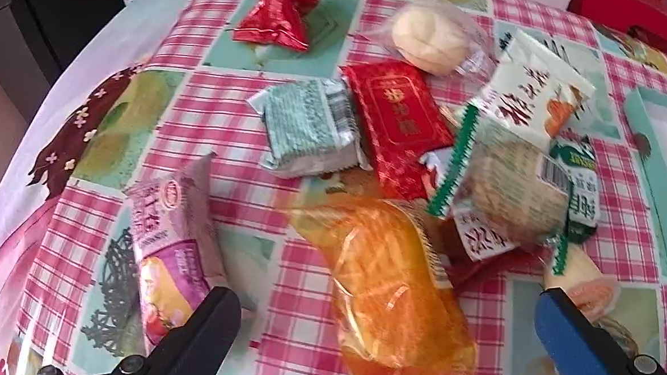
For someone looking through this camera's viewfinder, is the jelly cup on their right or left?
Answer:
Right.
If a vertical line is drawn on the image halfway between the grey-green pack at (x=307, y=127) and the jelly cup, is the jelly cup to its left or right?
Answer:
Right.
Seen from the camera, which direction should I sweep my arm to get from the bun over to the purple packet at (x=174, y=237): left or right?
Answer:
Left.
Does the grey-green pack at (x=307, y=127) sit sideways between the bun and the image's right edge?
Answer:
No.
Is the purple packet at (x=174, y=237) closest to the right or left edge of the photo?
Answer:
Left.
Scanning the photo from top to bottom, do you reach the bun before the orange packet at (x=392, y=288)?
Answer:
Yes.
